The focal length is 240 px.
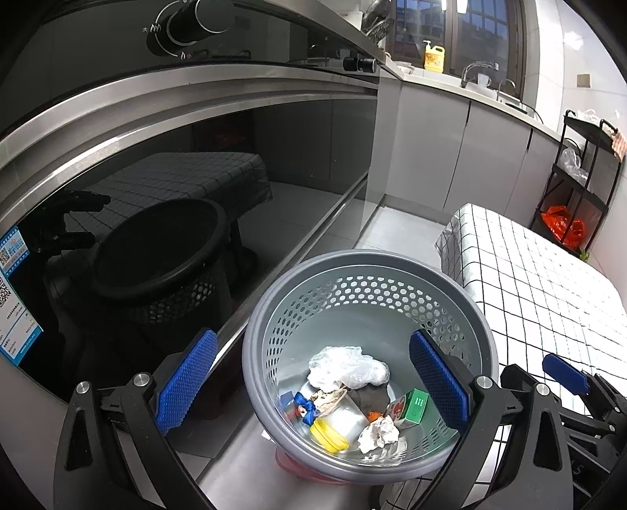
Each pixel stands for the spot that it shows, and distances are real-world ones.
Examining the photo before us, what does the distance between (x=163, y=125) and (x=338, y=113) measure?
36.9cm

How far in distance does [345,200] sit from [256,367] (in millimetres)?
521

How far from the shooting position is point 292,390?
0.375m

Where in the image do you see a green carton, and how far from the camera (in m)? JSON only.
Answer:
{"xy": [414, 406], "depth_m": 0.273}

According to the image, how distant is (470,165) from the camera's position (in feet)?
3.128

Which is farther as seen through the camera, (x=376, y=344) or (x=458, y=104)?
(x=458, y=104)

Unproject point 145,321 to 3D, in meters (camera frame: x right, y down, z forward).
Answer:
(-0.159, 0.055, 0.182)

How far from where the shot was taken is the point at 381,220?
1230mm

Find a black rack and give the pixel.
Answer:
(589, 195)

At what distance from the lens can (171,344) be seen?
21.8 centimetres

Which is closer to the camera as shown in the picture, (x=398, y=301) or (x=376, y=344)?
(x=398, y=301)

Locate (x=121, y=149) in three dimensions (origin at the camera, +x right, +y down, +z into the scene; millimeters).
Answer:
(-128, -75, 108)

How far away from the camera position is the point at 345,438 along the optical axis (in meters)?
0.320

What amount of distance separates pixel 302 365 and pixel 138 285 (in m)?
0.289

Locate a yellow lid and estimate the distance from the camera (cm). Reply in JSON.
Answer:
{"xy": [327, 434], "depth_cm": 29.6}

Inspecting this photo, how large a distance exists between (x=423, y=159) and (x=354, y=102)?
2.627 feet

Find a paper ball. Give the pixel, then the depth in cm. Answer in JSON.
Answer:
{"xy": [378, 434], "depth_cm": 28.2}

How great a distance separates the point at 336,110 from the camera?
391mm

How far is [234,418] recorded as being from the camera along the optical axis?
15.14 inches

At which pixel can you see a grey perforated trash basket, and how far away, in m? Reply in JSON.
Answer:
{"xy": [353, 290], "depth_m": 0.333}

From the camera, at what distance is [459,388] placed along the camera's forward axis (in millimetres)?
63

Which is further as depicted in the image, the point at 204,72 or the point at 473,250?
the point at 473,250

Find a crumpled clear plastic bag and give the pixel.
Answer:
[347,367]
